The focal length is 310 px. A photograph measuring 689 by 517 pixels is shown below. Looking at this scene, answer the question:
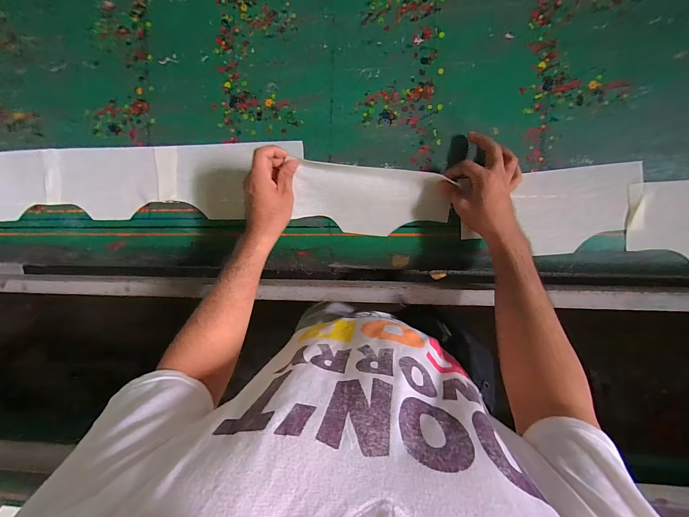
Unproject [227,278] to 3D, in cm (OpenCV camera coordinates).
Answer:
(-16.6, 2.9, 43.7)

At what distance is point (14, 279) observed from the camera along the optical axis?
69.4 centimetres

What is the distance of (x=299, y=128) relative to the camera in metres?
0.550

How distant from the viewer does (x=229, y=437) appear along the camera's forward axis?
0.236 m

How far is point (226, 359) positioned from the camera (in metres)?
0.424

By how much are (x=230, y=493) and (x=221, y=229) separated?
472 millimetres

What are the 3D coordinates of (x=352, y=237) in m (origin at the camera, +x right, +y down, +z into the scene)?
(0.014, -0.037, 0.545)

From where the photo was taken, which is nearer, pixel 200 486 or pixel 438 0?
pixel 200 486

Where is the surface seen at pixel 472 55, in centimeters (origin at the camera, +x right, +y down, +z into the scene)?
(21.2, -33.5, 50.8)

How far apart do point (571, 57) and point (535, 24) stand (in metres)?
0.078

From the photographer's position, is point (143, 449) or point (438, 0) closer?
point (143, 449)

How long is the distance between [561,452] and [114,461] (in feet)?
1.268

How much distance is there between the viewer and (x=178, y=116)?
22.72 inches

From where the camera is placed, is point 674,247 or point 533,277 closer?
point 533,277

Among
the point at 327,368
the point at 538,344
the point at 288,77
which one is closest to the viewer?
the point at 327,368

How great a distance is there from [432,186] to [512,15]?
0.300 metres

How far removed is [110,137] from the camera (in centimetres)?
60.3

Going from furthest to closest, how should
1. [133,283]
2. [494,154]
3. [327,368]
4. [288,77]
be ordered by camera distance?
[133,283], [288,77], [494,154], [327,368]

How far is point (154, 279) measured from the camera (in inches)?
25.97

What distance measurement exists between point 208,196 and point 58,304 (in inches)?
44.91

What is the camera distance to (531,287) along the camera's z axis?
40.6 centimetres

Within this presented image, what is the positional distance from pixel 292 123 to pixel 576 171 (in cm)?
48.0

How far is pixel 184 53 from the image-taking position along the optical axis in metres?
0.572
